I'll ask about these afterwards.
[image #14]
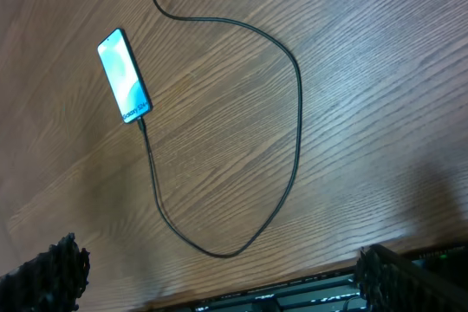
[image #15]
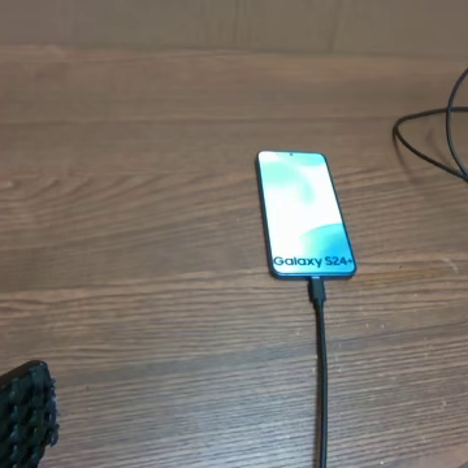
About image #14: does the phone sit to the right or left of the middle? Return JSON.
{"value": "left"}
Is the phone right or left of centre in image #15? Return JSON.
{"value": "right"}
